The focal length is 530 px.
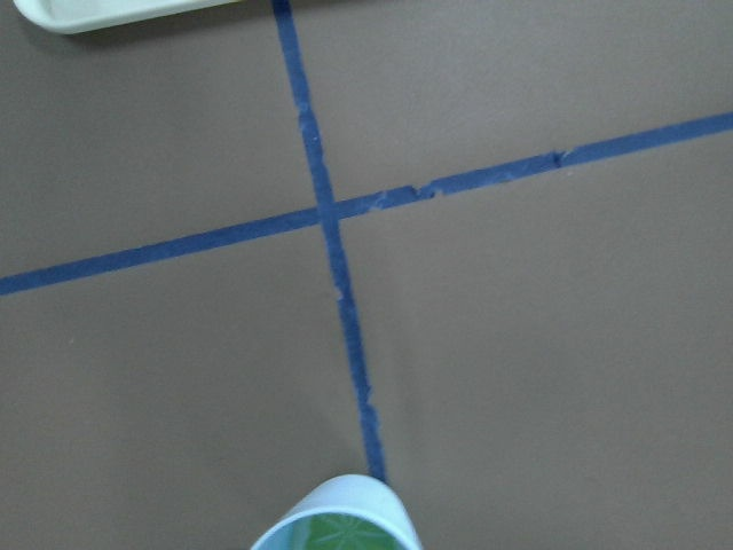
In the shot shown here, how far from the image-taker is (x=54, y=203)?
29.6 cm

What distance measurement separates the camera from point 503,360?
278 mm

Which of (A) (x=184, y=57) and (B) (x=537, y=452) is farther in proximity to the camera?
(A) (x=184, y=57)

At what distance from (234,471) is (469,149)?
0.213m

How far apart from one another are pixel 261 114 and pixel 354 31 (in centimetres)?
7.0

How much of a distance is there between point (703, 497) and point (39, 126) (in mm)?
410

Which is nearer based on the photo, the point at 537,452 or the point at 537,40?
the point at 537,452

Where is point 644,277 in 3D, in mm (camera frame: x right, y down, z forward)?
(146, 2, 280)

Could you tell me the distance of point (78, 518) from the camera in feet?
0.914

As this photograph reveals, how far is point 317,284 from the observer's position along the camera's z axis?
0.286 metres

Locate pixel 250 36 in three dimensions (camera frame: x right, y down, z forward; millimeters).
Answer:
(-67, -135, 301)

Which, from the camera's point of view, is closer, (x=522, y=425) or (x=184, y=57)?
(x=522, y=425)

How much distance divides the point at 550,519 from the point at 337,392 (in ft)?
0.414

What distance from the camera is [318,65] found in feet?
0.977

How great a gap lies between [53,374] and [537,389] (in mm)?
259

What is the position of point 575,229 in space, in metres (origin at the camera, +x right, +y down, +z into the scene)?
(0.111, -0.023, 0.283)

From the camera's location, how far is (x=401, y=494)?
0.273 meters

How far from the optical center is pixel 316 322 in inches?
11.17

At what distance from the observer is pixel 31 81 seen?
0.303 metres

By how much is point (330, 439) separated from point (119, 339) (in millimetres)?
126

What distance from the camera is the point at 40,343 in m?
0.288
